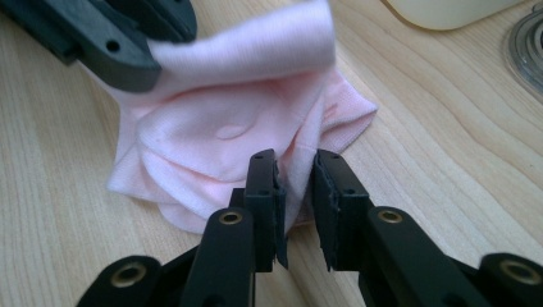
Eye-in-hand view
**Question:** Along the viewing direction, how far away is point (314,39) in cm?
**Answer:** ~6.8 centimetres.

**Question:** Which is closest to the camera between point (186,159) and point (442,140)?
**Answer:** Point (186,159).

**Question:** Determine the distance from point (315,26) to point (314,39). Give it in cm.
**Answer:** ~0.3 centimetres.

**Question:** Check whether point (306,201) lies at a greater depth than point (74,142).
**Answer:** No.

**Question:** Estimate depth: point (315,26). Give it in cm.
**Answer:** ~6.7 centimetres.

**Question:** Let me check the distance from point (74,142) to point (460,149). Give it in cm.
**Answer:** ~17.2 centimetres.

